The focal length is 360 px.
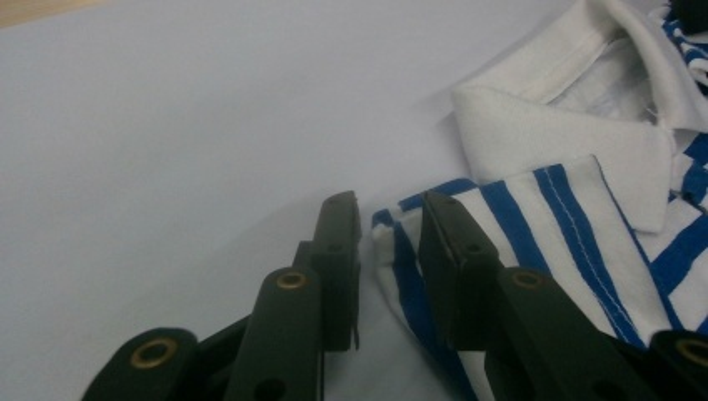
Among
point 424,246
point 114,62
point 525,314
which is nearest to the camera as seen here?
point 525,314

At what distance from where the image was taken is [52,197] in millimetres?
107

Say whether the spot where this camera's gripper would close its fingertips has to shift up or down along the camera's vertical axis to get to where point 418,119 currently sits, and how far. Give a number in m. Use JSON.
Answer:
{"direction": "up", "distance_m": 0.038}

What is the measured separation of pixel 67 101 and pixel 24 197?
39mm

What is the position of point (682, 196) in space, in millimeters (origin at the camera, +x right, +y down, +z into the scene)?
(106, -1, 117)

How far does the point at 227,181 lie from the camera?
0.116 metres

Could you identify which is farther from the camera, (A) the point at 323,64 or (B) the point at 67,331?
(A) the point at 323,64

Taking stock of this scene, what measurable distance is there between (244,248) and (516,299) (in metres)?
0.074

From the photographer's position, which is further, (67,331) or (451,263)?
(67,331)

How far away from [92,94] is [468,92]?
128 mm

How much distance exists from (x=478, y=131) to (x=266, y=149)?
6.9 cm

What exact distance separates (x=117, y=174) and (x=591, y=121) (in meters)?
0.150

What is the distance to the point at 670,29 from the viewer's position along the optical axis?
18.1 cm

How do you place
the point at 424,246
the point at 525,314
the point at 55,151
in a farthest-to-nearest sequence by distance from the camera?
the point at 55,151, the point at 424,246, the point at 525,314

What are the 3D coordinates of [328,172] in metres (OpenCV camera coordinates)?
(-0.009, -0.009, 0.121)

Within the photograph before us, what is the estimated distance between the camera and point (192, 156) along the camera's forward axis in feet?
0.390

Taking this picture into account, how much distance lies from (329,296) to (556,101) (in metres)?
0.123

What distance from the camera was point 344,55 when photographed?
150 mm

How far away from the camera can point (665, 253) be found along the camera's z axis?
0.334 feet

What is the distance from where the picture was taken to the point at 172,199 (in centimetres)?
11.1

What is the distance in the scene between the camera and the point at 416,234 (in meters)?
0.095

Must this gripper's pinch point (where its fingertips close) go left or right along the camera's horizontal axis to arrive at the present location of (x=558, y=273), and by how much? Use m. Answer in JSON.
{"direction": "right", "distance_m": 0.041}

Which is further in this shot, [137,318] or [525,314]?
[137,318]

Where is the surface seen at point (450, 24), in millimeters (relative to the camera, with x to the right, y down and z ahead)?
(44, -82, 168)

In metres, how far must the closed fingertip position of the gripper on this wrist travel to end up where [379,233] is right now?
0.019

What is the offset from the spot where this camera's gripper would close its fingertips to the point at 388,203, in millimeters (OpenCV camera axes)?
(1, -7, 4)

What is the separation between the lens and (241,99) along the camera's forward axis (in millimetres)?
133
